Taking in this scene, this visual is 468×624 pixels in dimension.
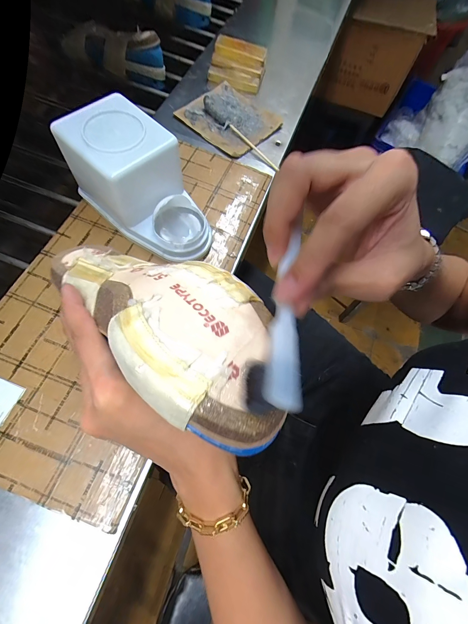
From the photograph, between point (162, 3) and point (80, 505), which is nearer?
point (80, 505)

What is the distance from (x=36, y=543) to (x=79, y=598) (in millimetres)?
61

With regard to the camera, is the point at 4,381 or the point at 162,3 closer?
the point at 4,381

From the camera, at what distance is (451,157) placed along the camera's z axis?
1.33 m

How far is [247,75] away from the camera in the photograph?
53.1cm

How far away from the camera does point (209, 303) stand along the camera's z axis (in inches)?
6.15

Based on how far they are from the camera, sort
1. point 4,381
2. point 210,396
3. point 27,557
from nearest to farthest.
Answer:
point 210,396, point 27,557, point 4,381

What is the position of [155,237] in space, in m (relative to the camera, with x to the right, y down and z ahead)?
(-0.097, -0.091, 0.340)

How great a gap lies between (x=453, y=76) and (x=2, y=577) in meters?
2.14

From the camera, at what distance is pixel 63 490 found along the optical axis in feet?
0.86

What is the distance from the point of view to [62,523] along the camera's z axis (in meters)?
0.26

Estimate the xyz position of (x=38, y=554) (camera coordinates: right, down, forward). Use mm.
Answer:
(-175, 217, 248)

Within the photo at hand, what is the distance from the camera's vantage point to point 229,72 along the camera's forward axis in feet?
1.75

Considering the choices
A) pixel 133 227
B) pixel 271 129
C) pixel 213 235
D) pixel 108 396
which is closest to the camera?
pixel 108 396

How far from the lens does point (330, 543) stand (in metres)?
0.17

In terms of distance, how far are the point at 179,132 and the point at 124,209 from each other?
0.25m

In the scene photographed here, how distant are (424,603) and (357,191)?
0.604 feet

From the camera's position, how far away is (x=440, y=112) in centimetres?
131.8

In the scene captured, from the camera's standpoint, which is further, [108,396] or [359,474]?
[359,474]

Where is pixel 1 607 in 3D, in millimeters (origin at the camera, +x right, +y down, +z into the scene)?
(-196, 249, 233)

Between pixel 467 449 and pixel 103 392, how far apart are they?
0.665 ft

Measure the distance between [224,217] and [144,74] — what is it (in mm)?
437

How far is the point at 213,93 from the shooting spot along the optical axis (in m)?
0.51
